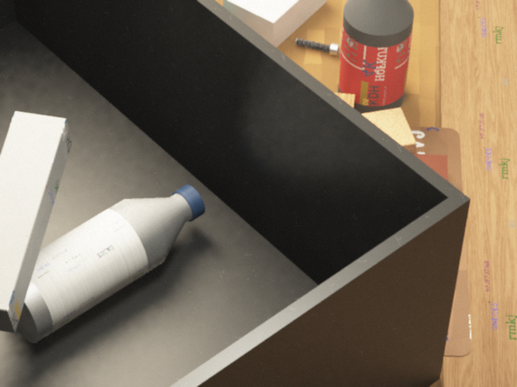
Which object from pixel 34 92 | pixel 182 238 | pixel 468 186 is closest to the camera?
pixel 182 238

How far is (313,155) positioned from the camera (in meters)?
1.256

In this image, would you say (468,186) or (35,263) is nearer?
(35,263)

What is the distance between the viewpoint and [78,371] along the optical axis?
4.240ft

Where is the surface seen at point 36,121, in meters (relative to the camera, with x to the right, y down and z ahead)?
(-0.184, -0.060, 1.308)

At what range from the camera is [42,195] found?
4.165 feet

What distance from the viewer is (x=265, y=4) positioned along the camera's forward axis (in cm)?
155.5

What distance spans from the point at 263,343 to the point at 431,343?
23.7 cm

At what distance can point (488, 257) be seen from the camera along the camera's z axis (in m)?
2.348

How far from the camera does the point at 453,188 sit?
1.142 meters

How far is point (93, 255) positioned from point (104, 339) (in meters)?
0.073

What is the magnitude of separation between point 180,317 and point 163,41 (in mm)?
239

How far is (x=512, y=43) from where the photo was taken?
2673 mm

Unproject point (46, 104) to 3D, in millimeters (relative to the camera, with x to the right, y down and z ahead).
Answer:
(-203, -85, 1505)

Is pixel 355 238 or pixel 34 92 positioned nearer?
pixel 355 238

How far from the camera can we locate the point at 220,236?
139.4 centimetres

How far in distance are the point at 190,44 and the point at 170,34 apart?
1.06 inches
